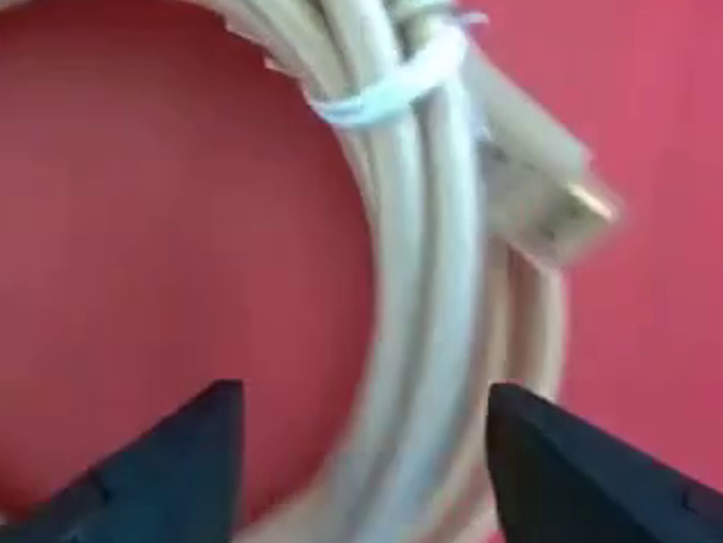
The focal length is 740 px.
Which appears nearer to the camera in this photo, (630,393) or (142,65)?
(142,65)

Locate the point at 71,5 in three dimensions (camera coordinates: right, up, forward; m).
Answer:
(-0.050, 0.046, 0.124)

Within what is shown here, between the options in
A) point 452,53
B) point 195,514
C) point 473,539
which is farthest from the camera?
point 473,539

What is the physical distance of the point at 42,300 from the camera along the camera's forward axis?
0.127 metres

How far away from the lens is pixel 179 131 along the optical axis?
0.423 ft

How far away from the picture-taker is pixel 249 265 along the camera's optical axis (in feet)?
0.436

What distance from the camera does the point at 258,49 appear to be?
0.426ft

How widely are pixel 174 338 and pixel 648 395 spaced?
0.300ft

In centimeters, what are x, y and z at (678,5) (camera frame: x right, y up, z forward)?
(5.8, 4.9, 14.2)

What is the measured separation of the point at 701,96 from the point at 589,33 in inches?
0.97

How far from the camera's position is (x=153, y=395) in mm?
132

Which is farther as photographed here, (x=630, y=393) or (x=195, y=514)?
(x=630, y=393)

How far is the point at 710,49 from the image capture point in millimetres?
143

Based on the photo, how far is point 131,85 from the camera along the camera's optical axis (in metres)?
0.127

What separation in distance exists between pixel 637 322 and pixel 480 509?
51 mm

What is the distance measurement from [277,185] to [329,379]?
3.7 cm

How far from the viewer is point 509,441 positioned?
0.316 feet

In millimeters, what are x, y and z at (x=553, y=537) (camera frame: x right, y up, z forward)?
(21, -30, 85)

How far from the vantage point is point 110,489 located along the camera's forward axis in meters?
0.068

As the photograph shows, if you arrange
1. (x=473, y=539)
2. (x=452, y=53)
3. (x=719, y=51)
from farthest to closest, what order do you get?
1. (x=719, y=51)
2. (x=473, y=539)
3. (x=452, y=53)

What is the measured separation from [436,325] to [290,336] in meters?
0.040

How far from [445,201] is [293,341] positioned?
0.047 meters
